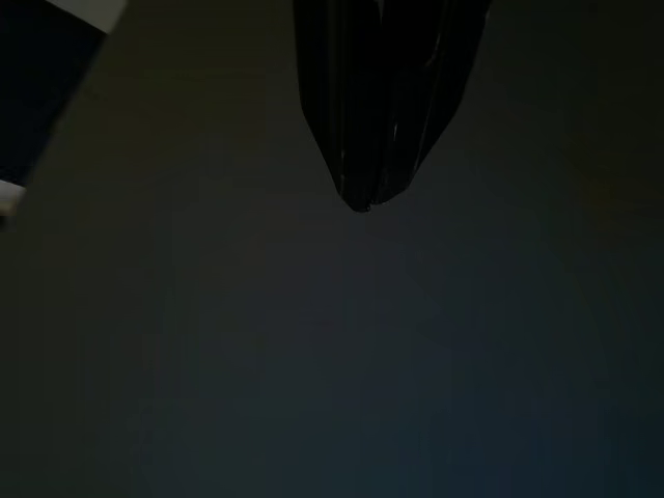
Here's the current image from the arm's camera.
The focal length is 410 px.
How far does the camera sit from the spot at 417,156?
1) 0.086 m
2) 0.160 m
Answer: 1
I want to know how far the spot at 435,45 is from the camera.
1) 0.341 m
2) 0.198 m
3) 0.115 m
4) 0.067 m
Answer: 4
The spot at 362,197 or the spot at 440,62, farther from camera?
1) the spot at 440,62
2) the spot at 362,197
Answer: 2
